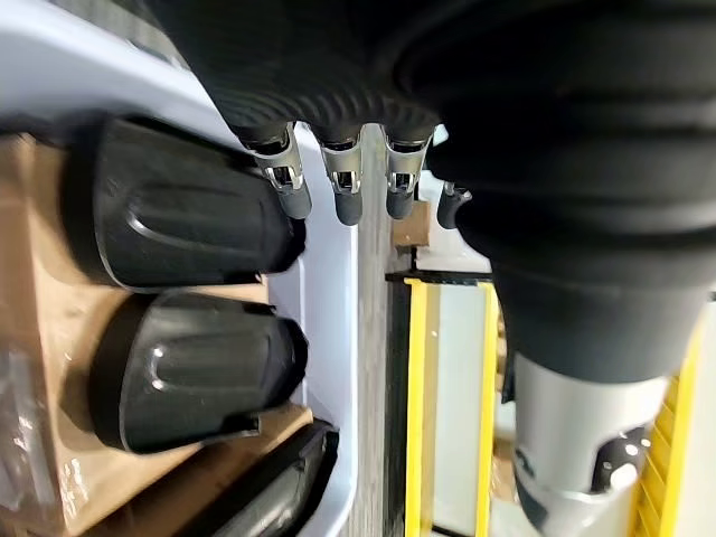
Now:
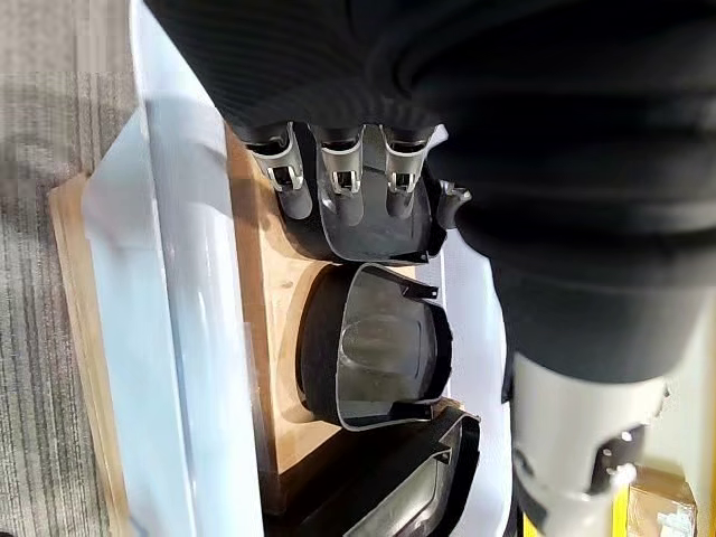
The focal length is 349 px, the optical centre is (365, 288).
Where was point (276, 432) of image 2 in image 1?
[59, 462]
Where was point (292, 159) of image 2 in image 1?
on the gripper
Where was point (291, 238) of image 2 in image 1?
[81, 265]
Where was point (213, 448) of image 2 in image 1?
out of view
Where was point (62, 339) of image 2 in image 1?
out of view
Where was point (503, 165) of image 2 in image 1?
on the gripper
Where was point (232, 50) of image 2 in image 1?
on the gripper
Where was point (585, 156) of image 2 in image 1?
on the gripper
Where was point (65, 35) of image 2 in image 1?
out of view
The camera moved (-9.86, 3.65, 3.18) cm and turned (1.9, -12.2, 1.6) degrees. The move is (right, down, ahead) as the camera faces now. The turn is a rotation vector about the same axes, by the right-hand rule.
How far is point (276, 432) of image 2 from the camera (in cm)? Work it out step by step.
Match in image 1: (59, 462)
Lens distortion: small
With the camera's turn undone = (59, 462) rotated by (-1.9, 12.2, -1.6) degrees = (172, 457)
Parallax in x = 172 - 276 = -104 px
Pixels from centre = 172 - 365 = -193 px
Depth = (focal length × move right - pixels from centre × move ahead) / parallax = (349 × (-9.86) - (-193) × 3.18) / (-104) = (-3441.14 - (-613.74)) / (-104) = -2827.4 / (-104) = 27.2 cm
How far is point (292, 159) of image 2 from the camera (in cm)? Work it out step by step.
Match in image 1: it moves with the camera, so can't triangulate
Depth by eye ≈ 13.5 cm
